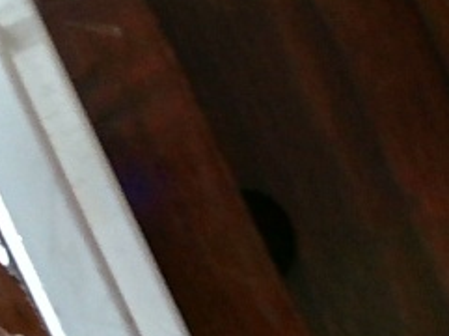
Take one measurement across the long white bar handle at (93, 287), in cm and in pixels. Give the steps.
True size ~ 2.6 cm
Edge pixels: (41, 313), (154, 259)
Size in the image = sqrt((154 - 41)**2 + (313 - 259)**2) = 125 px
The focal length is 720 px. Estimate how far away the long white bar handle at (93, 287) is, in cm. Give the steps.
Depth = focal length * true size / size in the image = 720 * 2.6 / 125 = 15.0 cm
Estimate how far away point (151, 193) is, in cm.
18.7
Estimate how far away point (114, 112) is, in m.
0.184
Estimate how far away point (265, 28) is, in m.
0.278
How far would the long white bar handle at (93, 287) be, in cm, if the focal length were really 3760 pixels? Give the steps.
Depth = focal length * true size / size in the image = 3760 * 2.6 / 125 = 78.2 cm
